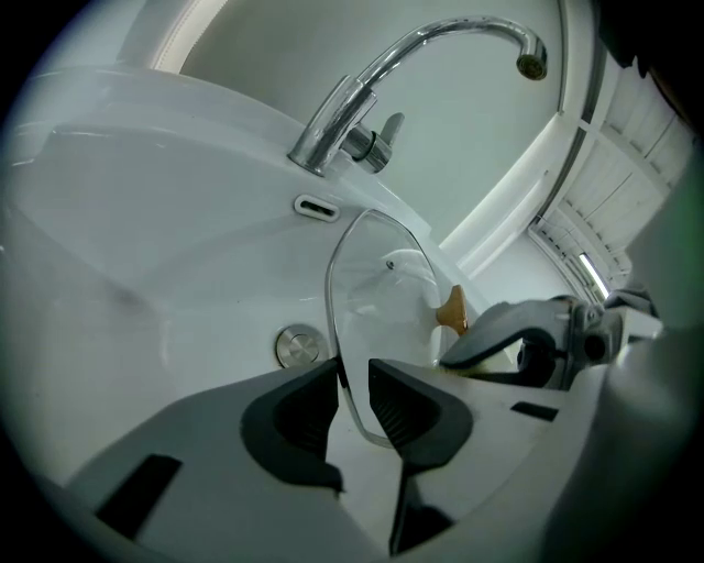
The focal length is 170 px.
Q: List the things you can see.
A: A white sink with a faucet, a drain and an overflow slot, a clear glass lid with a brown knob, robot grippers, and a ceiling light.
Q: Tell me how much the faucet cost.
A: Can't tell from the photo.
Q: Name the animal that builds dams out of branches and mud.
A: The beaver.
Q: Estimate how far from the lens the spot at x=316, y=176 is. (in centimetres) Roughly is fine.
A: 16 cm
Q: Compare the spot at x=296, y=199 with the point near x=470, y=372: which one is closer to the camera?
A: The point near x=470, y=372
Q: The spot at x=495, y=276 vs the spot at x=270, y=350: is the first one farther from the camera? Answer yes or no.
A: Yes
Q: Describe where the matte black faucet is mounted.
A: The faucet is actually shiny chrome, and it's mounted on the rim of the sink.
